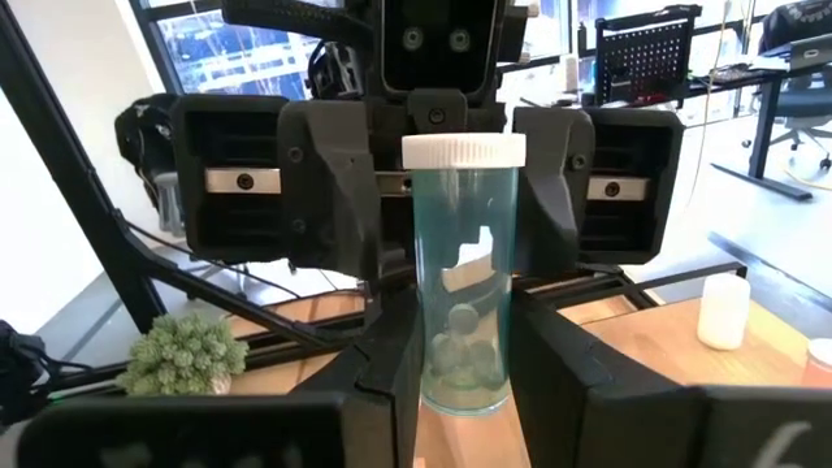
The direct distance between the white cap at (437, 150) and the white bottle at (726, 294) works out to 37 cm.
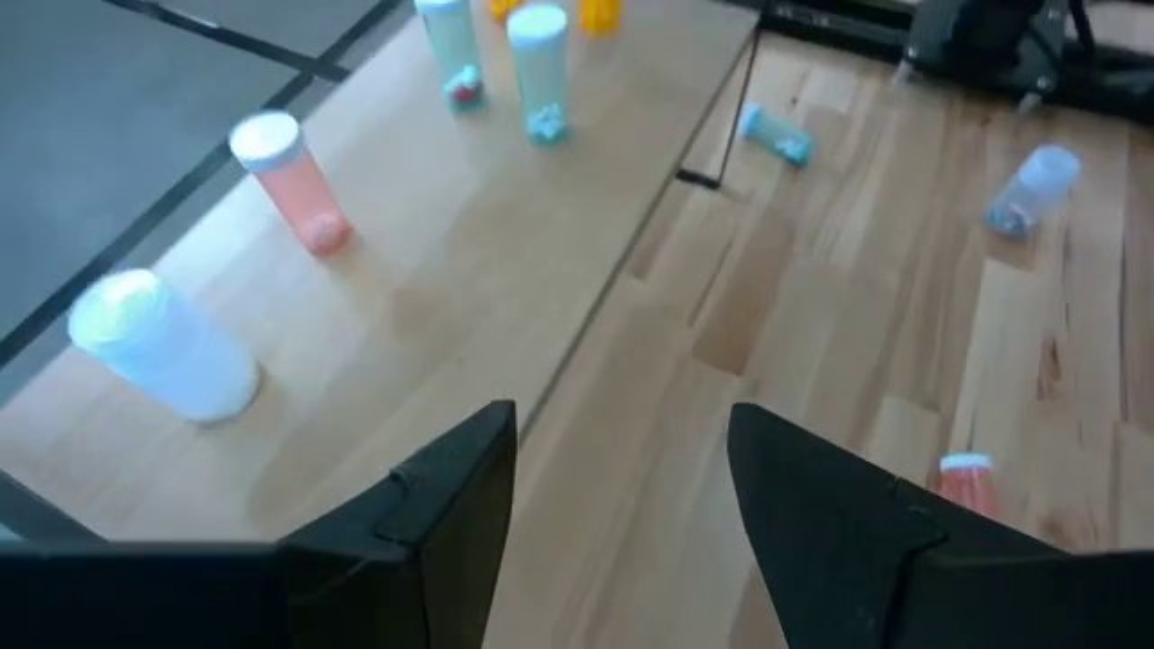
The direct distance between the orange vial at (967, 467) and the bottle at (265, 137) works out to 39 cm.
